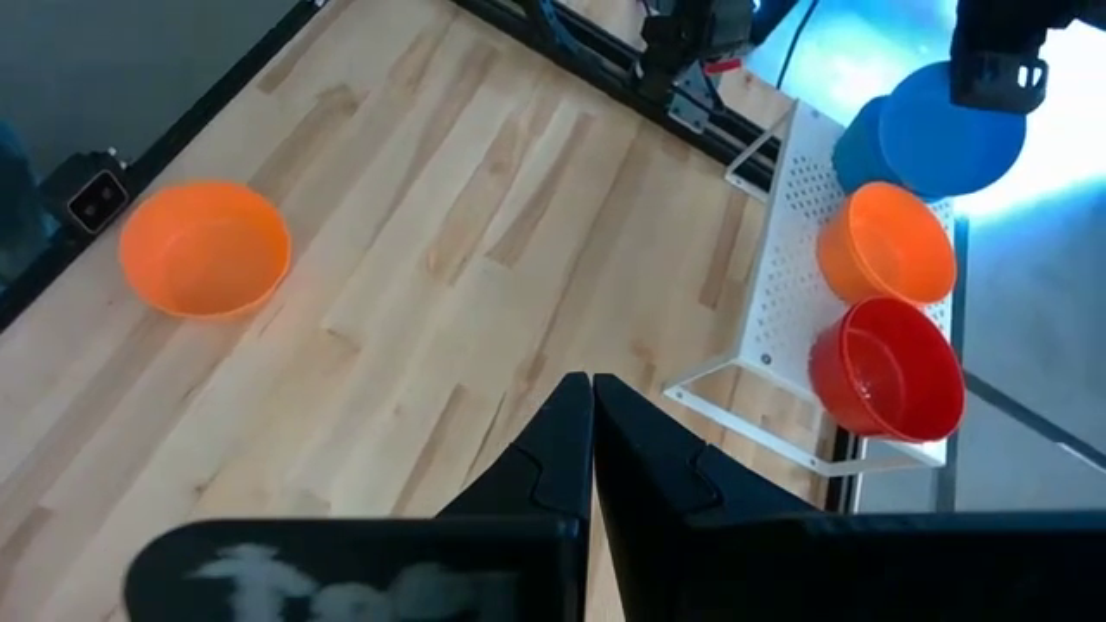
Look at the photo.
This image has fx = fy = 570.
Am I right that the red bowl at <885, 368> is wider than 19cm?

no

